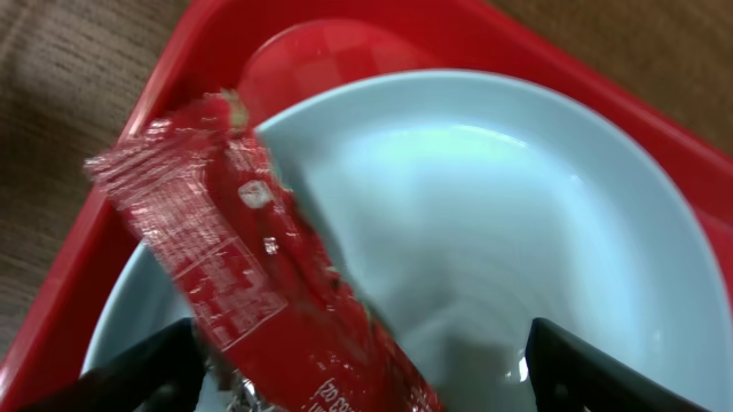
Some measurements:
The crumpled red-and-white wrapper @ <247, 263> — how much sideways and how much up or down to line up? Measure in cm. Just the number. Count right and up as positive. [-2.5, 2.5]
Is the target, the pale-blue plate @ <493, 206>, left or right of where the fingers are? right
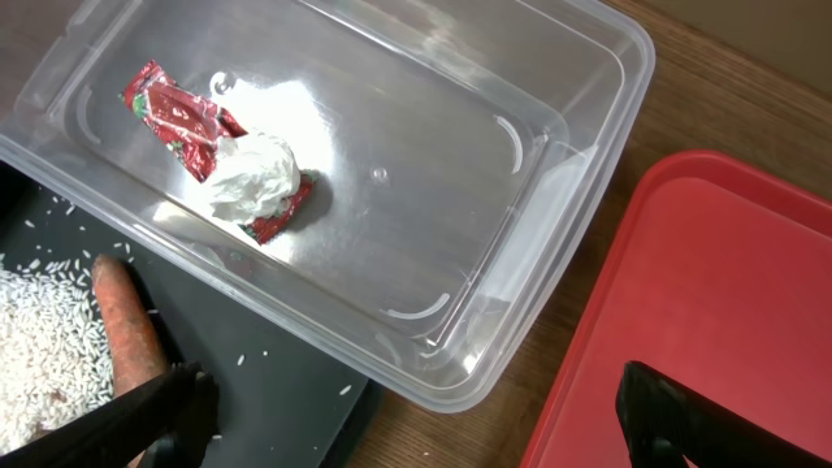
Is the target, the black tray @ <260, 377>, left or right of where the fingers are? left
